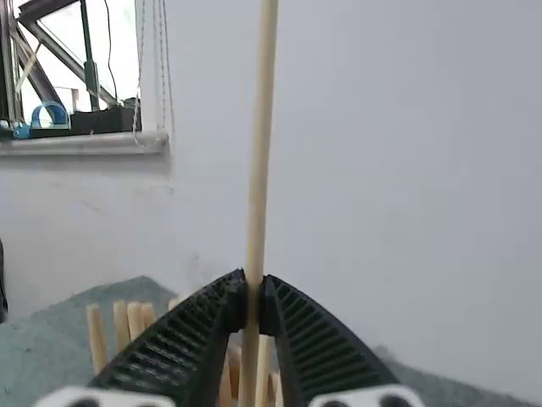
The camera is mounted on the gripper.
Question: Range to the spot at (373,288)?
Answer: ~44.4 centimetres.

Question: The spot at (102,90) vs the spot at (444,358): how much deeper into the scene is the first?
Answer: ~43.4 centimetres.

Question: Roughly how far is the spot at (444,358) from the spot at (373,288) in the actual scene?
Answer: ~9.7 centimetres.

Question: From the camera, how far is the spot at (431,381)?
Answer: ~38.8 centimetres.

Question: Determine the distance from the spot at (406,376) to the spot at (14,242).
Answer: ~97.7 centimetres.

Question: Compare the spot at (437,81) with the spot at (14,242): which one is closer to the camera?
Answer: The spot at (437,81).

